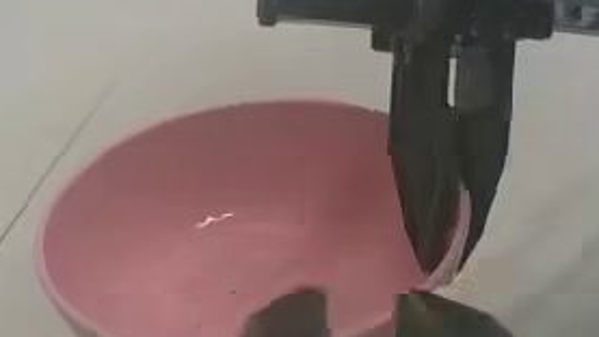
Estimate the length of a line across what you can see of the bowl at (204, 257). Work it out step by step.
Real size ≈ 12.3 cm
Endpoints: (40, 272), (464, 235)
Size in the image = sqrt((464 - 40)^2 + (272 - 235)^2) = 426 px
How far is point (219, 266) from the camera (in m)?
0.28
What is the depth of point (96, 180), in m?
0.28
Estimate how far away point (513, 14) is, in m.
0.23
